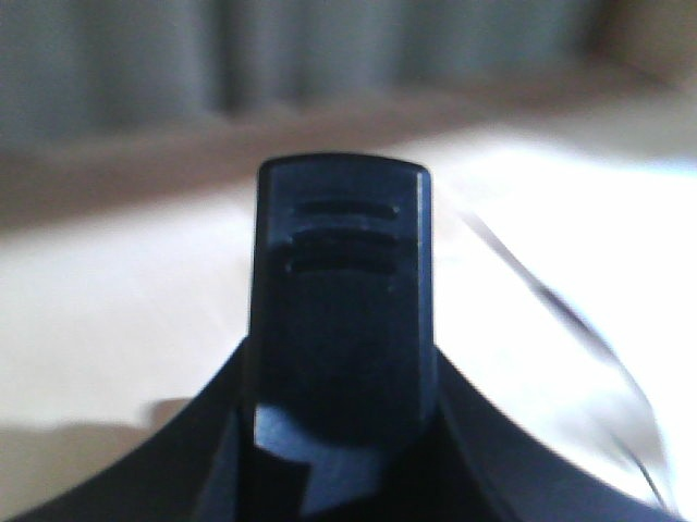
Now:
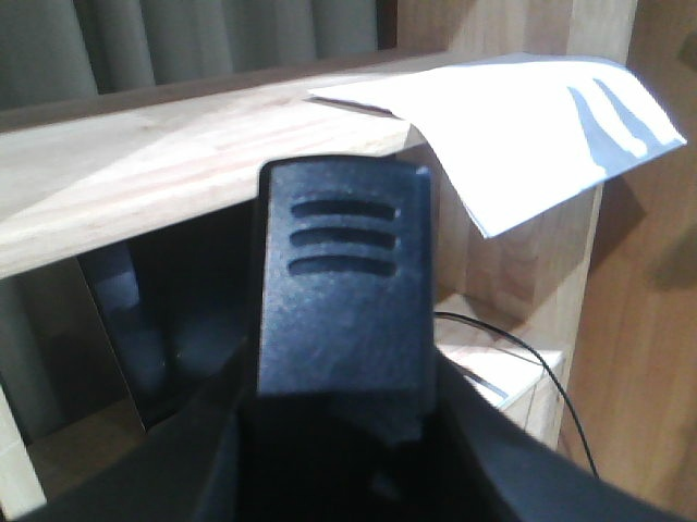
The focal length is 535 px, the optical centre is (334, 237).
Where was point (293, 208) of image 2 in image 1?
moved
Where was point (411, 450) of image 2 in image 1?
on the gripper
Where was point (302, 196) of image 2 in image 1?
moved
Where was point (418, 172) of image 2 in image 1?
moved
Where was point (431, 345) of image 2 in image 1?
on the gripper
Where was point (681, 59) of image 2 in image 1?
out of view
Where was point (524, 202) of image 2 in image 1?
out of view
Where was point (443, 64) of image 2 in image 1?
[672, 149]
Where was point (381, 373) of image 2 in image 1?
moved
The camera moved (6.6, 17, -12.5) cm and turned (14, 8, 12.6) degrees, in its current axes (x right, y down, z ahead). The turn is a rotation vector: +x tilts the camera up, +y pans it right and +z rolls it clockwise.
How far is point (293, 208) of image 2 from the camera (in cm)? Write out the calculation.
In image 1: it moved, so can't triangulate
Estimated depth: about 8.6 cm
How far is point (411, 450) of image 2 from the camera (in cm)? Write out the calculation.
In image 1: it moves with the camera, so can't triangulate
Estimated depth: about 7.4 cm
